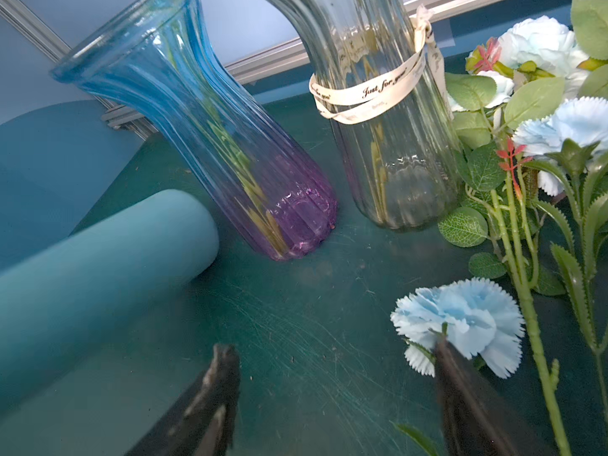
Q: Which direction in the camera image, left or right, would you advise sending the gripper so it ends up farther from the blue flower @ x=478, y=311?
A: Left
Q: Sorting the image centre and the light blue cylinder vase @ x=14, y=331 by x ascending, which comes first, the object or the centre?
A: The object
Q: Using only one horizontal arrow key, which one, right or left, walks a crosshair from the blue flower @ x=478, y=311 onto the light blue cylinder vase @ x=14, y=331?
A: Left
